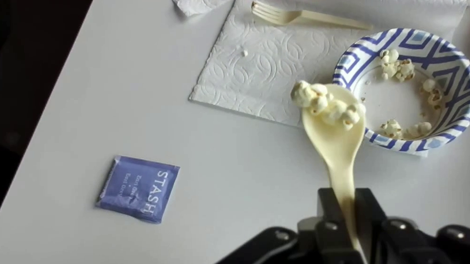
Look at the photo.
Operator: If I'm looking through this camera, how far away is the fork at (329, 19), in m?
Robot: It's about 0.431m away.
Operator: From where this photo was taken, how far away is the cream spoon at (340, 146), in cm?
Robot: Roughly 17.6cm from the viewpoint.
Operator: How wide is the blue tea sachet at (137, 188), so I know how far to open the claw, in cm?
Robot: Somewhere near 7.5cm.
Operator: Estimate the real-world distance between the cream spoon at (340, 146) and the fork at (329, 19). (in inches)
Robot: It's about 12.3in.
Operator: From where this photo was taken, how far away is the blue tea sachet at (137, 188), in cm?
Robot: The blue tea sachet at (137, 188) sits about 37.1cm away.
